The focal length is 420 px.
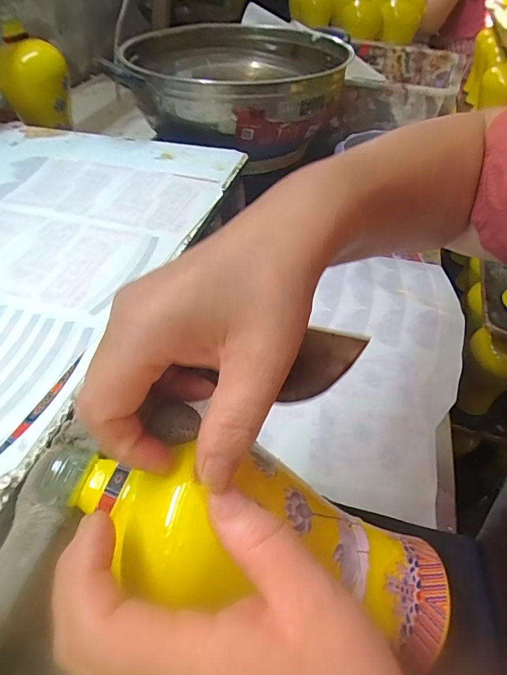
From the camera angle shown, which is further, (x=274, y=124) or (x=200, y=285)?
(x=274, y=124)

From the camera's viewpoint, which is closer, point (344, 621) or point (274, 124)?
point (344, 621)

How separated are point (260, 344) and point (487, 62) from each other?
61.65 inches

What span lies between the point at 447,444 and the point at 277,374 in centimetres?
30.6

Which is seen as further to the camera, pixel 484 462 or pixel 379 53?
pixel 379 53

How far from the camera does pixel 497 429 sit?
75.3 centimetres

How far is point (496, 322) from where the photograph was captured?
24.16 inches

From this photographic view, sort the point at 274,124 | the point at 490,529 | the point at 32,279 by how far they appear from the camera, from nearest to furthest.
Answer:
the point at 490,529
the point at 32,279
the point at 274,124

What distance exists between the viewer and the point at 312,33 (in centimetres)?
67.8

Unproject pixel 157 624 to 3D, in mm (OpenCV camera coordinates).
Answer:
(-32, 95, 139)

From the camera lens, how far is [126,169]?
0.490 m

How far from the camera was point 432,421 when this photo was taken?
411mm

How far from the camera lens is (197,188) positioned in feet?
1.475

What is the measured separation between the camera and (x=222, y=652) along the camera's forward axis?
0.445 feet

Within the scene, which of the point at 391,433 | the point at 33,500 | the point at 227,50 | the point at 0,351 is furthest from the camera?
the point at 227,50

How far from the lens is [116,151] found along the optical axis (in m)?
0.518

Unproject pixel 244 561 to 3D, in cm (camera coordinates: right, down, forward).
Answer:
(-0.3, 8.3, 15.6)

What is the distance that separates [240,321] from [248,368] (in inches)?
0.74

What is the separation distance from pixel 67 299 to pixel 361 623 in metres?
0.294

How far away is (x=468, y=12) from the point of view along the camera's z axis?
1730 millimetres

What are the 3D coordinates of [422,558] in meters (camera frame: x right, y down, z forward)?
(0.090, 0.117, 0.224)

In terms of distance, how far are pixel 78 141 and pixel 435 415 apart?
0.541 meters

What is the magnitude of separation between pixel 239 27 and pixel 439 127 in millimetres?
632
